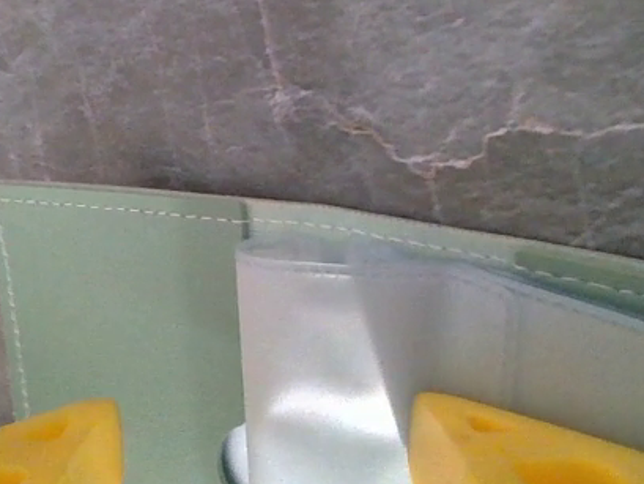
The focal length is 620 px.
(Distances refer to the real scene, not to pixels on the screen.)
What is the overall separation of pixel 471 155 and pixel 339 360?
4.0cm

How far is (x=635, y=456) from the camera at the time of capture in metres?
0.075

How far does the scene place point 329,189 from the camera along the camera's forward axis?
0.099 metres

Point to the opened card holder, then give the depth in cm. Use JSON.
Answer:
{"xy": [111, 308], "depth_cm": 13.9}

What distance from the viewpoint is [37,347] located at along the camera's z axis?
0.160 m

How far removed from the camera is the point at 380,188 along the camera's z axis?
0.309ft

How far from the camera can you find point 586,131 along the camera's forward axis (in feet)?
0.251

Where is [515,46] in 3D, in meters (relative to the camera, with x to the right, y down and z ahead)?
(0.024, -0.024, 0.077)

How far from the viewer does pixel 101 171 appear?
0.129m

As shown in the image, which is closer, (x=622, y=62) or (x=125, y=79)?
(x=622, y=62)

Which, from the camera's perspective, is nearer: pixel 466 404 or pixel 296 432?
pixel 466 404

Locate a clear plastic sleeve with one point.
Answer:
[333, 353]

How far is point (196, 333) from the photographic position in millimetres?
124

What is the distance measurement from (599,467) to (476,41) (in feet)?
0.172

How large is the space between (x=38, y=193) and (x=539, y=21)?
0.116m

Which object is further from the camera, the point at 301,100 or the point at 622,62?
the point at 301,100

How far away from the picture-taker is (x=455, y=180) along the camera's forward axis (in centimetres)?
8.7

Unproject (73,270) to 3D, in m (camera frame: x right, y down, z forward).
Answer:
(-0.059, 0.007, 0.143)

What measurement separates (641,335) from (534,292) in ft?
0.042
